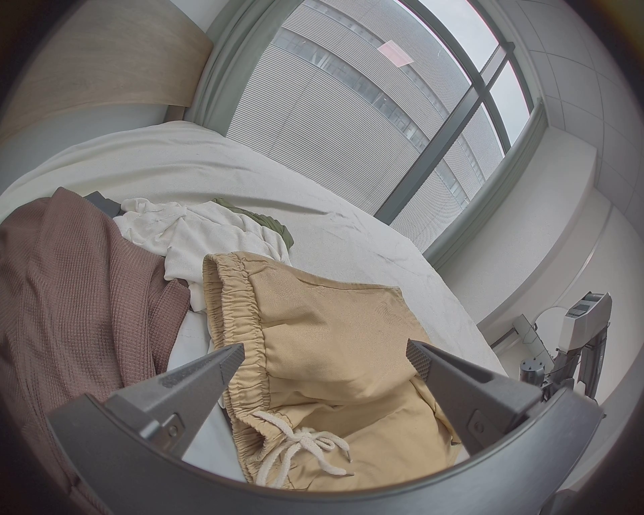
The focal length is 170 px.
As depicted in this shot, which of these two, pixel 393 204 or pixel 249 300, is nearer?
pixel 249 300

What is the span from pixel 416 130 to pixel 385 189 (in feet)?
1.858

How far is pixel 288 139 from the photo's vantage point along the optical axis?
969 millimetres

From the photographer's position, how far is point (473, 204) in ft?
4.419

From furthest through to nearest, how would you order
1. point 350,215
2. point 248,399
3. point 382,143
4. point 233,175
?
point 382,143 → point 350,215 → point 233,175 → point 248,399

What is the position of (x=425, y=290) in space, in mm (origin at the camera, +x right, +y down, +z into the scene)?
(441, 137, 665)

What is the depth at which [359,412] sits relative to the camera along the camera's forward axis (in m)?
0.159

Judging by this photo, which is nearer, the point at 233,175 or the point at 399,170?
the point at 233,175

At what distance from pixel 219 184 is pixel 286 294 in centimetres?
36.8

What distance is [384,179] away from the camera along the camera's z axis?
131.8 cm

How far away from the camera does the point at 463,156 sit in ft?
3.780

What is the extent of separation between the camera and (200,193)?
0.286 m

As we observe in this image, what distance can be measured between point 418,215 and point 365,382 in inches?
65.99

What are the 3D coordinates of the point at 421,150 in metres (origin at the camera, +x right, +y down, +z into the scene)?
(0.837, -0.909, 1.200)

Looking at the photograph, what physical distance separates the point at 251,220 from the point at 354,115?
1.179 m

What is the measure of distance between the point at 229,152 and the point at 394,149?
118.0 cm

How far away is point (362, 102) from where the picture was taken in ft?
2.964

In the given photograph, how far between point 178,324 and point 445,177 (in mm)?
1860

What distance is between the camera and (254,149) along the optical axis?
37.17 inches

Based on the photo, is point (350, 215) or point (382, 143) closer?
point (350, 215)

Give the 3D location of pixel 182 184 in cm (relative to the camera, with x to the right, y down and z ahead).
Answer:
(-28.6, -15.1, 27.9)

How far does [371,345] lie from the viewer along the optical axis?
0.677ft

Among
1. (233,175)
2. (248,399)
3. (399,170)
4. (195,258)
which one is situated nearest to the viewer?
(248,399)
